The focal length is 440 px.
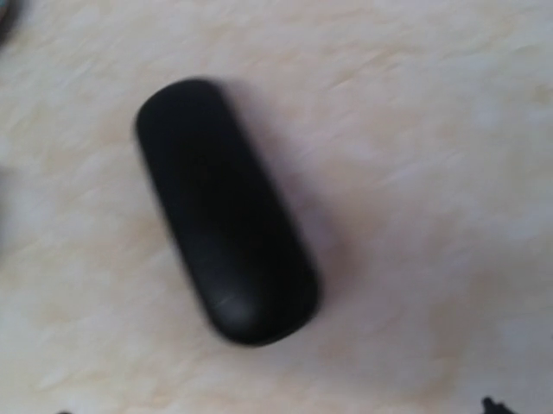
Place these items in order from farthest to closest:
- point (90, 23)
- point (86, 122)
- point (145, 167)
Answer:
point (90, 23), point (86, 122), point (145, 167)

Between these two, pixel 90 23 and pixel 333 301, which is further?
pixel 90 23

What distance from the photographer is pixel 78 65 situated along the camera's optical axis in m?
0.301

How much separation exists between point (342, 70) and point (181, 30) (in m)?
0.121

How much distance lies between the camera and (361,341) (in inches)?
9.02

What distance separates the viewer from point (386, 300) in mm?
236

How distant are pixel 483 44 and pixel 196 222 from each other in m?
0.243

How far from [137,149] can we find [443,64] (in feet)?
0.708

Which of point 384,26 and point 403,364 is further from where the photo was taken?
point 384,26

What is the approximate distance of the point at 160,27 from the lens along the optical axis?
31.0cm

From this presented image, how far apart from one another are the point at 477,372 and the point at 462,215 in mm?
91

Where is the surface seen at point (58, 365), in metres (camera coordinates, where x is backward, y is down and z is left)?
(-0.229, 0.090, 0.122)

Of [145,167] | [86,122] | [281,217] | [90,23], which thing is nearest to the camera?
[281,217]

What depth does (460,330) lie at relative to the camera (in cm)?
22.8

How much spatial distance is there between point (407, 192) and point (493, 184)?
57 millimetres

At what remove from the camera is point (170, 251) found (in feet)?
0.821

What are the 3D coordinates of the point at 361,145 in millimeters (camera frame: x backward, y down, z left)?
(-269, -39, -55)

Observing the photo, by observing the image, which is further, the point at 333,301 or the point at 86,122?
the point at 86,122

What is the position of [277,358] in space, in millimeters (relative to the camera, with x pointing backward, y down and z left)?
(-228, 81, -3)

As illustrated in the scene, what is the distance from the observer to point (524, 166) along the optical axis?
0.854 ft

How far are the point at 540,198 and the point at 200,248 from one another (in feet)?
0.687

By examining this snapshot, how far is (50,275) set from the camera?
247mm

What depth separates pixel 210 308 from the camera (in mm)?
212
